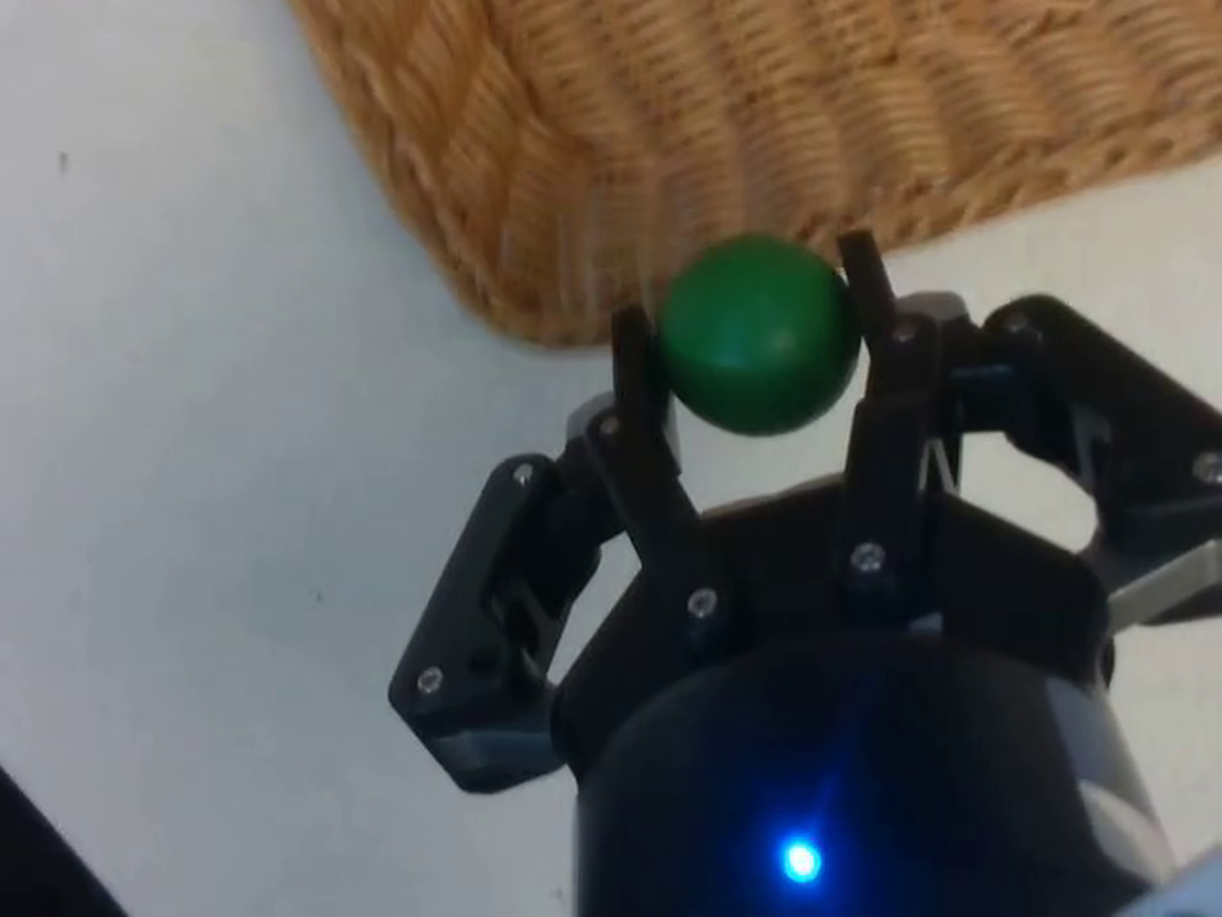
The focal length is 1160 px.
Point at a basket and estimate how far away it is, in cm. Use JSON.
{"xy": [571, 134], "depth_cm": 32.8}
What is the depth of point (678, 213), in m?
0.327
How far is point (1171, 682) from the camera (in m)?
0.486
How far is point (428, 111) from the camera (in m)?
0.288
